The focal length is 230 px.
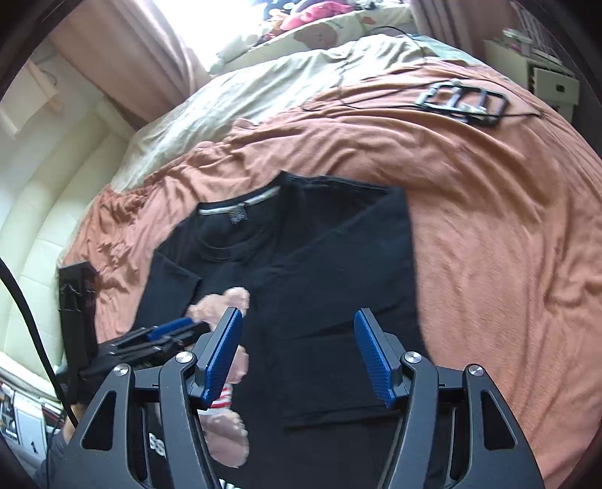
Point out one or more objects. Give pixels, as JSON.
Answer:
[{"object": "padded cream headboard", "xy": [45, 211]}, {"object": "white bedside cabinet", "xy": [546, 75]}]

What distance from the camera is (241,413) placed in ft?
0.725

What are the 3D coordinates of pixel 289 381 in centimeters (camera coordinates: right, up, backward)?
(-0.9, -13.8, -22.9)

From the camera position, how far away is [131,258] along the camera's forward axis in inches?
22.01

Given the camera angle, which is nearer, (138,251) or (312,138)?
(312,138)

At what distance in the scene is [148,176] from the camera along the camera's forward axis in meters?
0.747

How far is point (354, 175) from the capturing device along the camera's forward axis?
12.24 inches

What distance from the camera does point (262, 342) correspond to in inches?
10.58

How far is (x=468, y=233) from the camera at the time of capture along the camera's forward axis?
21.7cm

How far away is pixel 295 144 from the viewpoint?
0.405 meters

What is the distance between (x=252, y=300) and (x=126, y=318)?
1.363 feet

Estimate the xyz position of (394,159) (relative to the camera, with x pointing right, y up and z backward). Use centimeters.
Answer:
(13.1, 12.6, -28.7)

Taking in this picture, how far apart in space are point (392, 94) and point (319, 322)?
444 mm

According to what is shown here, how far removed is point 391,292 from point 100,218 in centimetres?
107.0

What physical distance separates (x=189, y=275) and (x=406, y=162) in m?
0.392

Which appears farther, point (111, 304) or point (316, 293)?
point (111, 304)

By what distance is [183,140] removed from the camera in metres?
0.688

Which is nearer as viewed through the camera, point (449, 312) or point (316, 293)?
point (449, 312)
